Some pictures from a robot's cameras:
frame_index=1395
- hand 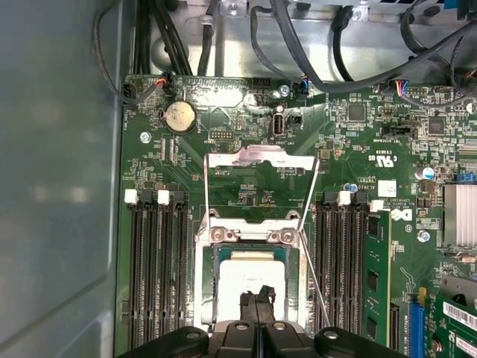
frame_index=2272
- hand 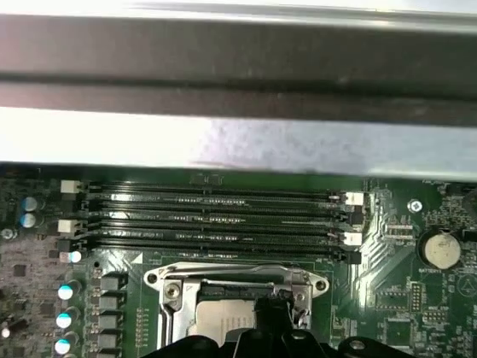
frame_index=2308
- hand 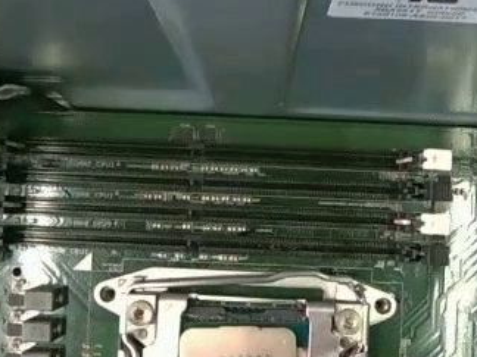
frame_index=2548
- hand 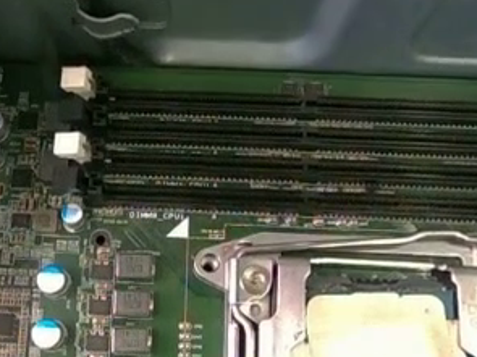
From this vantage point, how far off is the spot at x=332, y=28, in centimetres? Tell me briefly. Roughly 19.3 cm.
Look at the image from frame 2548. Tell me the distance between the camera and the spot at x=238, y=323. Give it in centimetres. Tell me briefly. 18.0 cm.
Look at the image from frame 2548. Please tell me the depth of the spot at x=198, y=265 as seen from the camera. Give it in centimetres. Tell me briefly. 18.6 cm from the camera.
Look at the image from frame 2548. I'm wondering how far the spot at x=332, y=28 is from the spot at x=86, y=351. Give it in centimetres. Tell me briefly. 11.7 cm or so.
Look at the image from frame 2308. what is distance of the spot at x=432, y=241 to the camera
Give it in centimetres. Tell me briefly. Around 19.0 cm.
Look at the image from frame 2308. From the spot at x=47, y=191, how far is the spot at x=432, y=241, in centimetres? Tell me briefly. Looks like 13.1 cm.
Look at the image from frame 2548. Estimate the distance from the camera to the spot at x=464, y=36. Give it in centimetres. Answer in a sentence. It's 19.6 cm away.
